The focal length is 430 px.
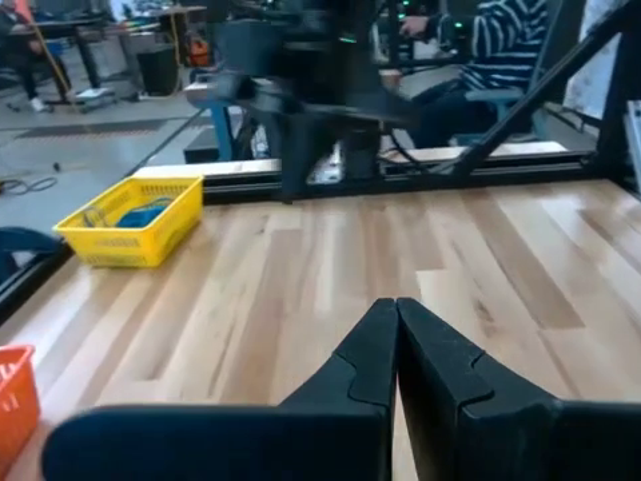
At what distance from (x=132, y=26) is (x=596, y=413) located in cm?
611.3

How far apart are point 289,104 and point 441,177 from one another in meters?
0.344

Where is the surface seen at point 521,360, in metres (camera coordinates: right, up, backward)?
(0.158, -0.094, -0.326)

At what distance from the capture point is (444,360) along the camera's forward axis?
70 mm

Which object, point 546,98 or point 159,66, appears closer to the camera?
point 546,98

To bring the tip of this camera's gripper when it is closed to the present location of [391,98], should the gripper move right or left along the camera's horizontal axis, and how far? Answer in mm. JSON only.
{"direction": "right", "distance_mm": 30}

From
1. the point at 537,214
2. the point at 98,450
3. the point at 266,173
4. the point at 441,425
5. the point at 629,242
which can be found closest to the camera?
the point at 98,450

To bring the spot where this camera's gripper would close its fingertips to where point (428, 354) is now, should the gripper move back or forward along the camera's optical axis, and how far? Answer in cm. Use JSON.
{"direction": "back", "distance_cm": 3.5}

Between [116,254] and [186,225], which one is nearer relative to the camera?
[116,254]

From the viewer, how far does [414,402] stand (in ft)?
0.269

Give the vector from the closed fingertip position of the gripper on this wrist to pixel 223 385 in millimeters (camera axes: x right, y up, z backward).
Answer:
(-94, -93, -234)

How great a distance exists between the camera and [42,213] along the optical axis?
9.728 feet

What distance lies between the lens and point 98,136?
4.436 meters

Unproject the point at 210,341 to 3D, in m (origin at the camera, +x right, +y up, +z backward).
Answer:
(-0.096, -0.089, -0.389)

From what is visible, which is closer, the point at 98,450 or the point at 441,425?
the point at 98,450

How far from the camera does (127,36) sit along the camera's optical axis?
5212 millimetres

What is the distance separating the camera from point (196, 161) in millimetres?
2140

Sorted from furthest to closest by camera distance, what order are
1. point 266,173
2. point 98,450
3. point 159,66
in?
point 159,66 → point 266,173 → point 98,450

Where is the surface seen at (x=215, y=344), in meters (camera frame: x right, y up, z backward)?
(-0.090, -0.090, -0.385)

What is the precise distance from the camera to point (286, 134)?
34.3cm

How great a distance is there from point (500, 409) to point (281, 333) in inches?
13.53

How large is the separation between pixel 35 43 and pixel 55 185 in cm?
245.1

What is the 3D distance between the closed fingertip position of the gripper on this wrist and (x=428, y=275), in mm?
342

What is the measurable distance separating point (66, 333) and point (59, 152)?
4298mm

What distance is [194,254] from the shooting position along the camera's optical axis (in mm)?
527

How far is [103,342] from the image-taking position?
405 mm
